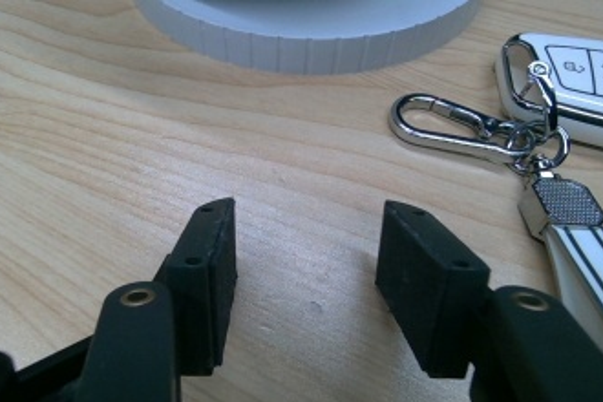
* **the silver carabiner at x=503, y=143 measured length:** 4.5 cm.
* **the silver carabiner at x=503, y=143 z-depth:** 13.0 cm.
